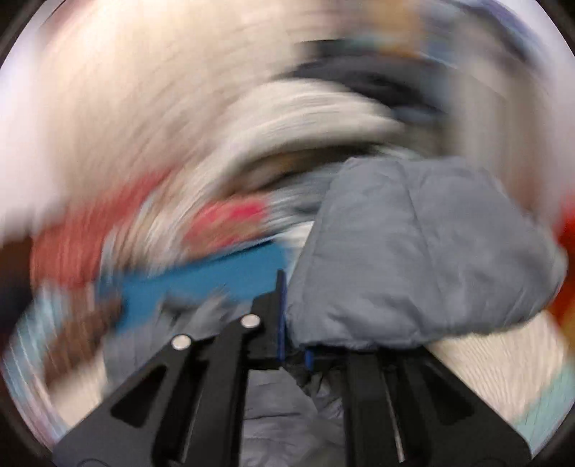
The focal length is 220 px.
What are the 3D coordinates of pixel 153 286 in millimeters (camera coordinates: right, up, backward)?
(-399, -169, -546)

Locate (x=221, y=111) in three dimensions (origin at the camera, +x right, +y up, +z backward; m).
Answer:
(-0.382, 0.661, -1.085)

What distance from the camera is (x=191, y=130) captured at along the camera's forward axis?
43.57 inches

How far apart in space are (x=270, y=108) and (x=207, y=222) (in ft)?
1.348

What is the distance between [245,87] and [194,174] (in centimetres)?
58.7

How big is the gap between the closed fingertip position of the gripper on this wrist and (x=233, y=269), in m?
0.428

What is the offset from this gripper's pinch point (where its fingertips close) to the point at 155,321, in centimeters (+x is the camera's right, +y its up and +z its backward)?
(-25.5, -13.9, -20.6)

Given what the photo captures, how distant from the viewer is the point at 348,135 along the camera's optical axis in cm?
58.4

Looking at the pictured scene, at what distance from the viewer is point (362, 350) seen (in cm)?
6.2

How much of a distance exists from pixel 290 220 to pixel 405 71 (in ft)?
2.093

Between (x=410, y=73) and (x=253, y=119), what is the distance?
0.564 meters

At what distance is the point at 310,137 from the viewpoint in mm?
590

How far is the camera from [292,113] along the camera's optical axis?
1.946 feet

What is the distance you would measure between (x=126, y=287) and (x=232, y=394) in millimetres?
750

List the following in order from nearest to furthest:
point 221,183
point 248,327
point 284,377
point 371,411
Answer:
1. point 371,411
2. point 248,327
3. point 284,377
4. point 221,183

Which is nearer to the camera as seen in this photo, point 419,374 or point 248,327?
point 419,374

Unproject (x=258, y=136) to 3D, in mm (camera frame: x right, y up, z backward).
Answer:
(-90, 271, -607)

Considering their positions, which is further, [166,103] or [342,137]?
[166,103]

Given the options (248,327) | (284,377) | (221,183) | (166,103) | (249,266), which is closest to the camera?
(248,327)

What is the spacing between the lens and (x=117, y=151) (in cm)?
106.7

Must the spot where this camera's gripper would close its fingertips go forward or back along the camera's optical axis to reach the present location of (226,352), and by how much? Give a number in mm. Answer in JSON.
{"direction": "back", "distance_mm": 65}

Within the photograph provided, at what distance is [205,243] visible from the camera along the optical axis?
621mm

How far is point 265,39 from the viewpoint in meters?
0.892

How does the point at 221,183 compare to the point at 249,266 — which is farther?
the point at 221,183

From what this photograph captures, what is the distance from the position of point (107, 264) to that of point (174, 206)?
380mm

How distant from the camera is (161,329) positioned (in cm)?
32.2

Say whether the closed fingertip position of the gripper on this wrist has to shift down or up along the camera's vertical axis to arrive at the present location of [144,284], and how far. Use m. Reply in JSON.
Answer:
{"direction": "down", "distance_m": 0.135}
